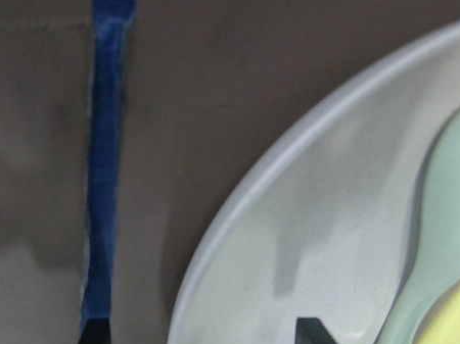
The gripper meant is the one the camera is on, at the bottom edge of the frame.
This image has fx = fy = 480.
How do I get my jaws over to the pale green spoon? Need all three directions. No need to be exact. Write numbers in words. Right nine centimetres / up three centimetres / forward one centimetre.
